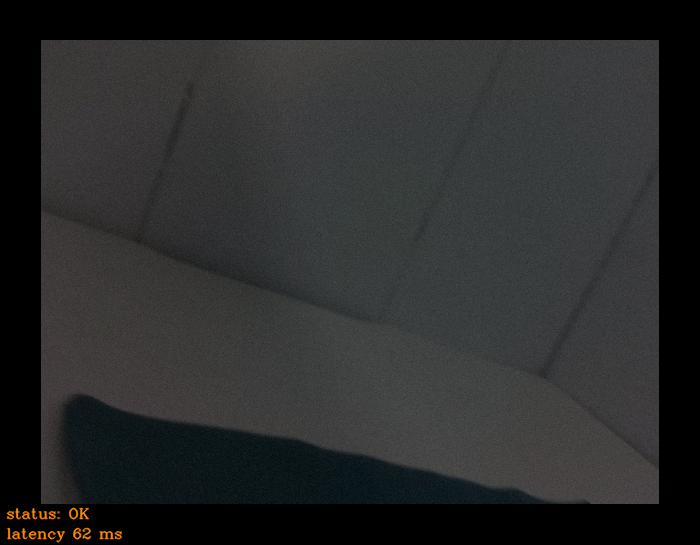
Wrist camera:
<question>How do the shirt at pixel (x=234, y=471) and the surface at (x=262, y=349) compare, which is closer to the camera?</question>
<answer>The shirt at pixel (x=234, y=471).</answer>
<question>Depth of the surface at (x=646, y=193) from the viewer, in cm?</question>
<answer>105.2 cm.</answer>
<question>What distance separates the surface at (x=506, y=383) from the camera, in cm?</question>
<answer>95.9 cm.</answer>
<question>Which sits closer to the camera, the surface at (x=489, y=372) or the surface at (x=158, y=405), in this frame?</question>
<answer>The surface at (x=158, y=405).</answer>
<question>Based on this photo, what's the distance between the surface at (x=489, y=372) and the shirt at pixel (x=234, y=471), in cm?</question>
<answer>64.9 cm.</answer>
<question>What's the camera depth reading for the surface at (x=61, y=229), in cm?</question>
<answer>73.1 cm.</answer>
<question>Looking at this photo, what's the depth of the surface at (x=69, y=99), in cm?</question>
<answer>72.5 cm.</answer>
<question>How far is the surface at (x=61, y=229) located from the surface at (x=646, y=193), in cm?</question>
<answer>94.4 cm.</answer>
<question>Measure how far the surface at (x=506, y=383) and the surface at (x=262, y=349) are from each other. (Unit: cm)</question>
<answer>47.7 cm.</answer>
